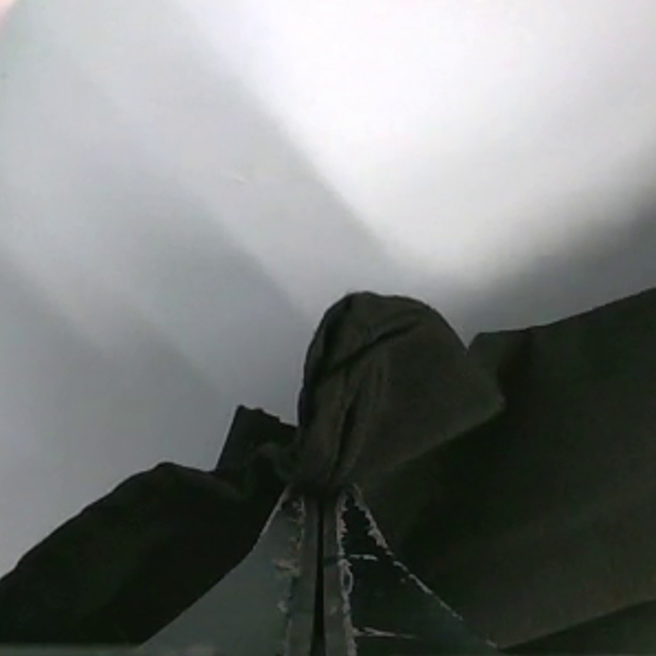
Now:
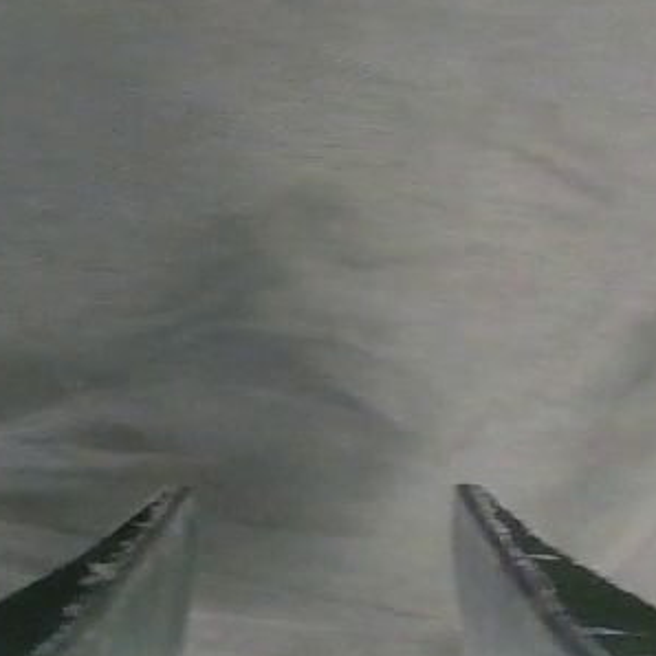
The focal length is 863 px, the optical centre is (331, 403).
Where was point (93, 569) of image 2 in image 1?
on the gripper
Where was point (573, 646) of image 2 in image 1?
on the gripper
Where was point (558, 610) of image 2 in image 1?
on the gripper
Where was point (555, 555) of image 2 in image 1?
on the gripper
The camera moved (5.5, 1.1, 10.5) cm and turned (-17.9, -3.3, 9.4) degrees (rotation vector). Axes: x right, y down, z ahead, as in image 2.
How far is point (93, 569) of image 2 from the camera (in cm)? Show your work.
Match in image 1: it moves with the camera, so can't triangulate
Estimated depth ≈ 10.4 cm
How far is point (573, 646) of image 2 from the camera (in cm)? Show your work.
Match in image 1: it moves with the camera, so can't triangulate
Estimated depth ≈ 8.0 cm
